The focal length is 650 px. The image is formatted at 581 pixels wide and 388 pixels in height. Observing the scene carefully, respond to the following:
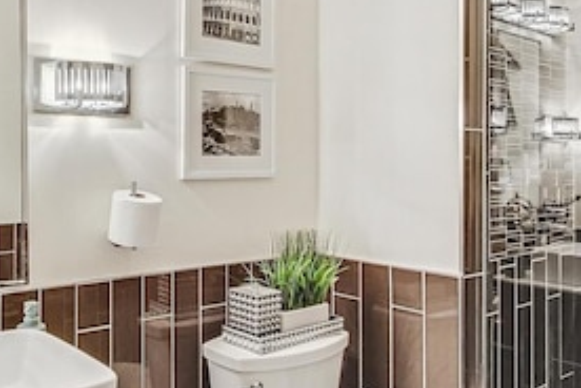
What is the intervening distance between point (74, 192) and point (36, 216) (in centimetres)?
13

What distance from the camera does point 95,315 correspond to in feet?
5.63

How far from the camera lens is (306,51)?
7.63ft

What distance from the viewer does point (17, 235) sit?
1.56 meters

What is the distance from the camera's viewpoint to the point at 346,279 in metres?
2.30

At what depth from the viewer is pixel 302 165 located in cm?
233

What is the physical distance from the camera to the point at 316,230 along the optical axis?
2.38m

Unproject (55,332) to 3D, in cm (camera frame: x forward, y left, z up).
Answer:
(163, 62, -36)

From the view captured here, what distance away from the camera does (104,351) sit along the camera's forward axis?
1.74 metres

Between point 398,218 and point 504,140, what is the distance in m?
0.38

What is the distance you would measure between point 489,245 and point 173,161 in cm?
98

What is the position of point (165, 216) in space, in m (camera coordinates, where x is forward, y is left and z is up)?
(1.90, 0.38, -0.07)

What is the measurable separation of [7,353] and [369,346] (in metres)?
1.22

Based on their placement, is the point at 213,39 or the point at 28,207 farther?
the point at 213,39

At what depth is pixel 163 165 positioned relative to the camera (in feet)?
6.23

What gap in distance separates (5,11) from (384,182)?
1269mm

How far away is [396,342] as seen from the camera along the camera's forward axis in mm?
2158

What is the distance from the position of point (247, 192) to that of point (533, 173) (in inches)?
34.9

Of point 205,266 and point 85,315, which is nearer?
point 85,315

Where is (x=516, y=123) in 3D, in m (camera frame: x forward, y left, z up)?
(2.13, -0.67, 0.21)

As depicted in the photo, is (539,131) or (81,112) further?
(539,131)
